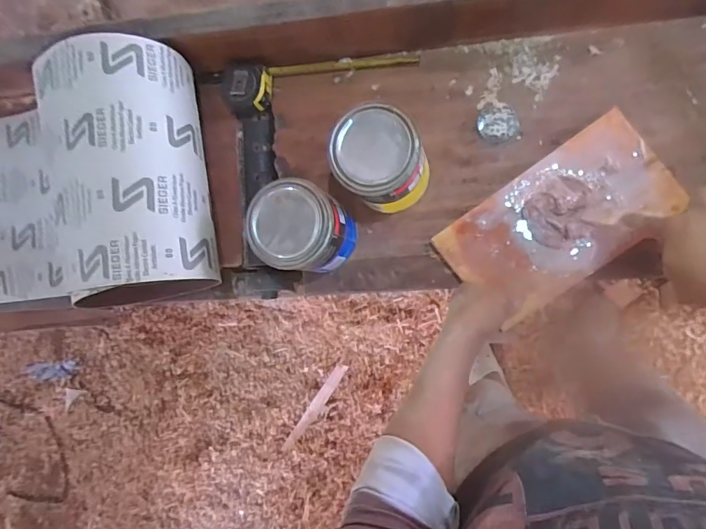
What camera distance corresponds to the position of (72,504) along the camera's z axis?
1.466m

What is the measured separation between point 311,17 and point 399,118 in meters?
0.188

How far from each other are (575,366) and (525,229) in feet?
2.454

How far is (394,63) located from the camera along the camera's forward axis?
0.629m

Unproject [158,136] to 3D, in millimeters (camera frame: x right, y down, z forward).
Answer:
(-239, -159, 576)

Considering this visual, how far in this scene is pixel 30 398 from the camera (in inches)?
58.98

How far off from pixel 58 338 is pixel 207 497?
0.735 metres

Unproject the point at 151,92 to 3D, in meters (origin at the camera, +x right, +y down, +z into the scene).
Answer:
(-0.250, -0.215, 0.583)

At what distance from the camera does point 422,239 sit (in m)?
0.609

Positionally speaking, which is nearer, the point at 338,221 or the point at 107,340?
the point at 338,221

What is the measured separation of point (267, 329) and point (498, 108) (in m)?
0.967

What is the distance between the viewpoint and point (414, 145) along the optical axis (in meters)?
0.491

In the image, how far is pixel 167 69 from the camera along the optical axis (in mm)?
599

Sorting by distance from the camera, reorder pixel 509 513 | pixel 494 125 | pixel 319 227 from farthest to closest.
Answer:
pixel 494 125
pixel 319 227
pixel 509 513

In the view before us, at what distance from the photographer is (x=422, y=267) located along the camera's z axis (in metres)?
0.602

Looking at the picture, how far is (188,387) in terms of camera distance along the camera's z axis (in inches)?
55.94

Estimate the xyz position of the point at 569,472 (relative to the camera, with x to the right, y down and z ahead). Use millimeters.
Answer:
(149, 143, 298)

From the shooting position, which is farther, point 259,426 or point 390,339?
point 259,426

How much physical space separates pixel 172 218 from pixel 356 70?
1.065 ft

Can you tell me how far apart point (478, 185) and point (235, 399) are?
108.2 cm

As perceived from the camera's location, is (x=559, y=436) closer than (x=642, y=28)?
Yes

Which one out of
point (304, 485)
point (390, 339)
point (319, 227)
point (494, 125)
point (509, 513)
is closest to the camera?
point (509, 513)

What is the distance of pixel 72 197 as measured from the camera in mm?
579
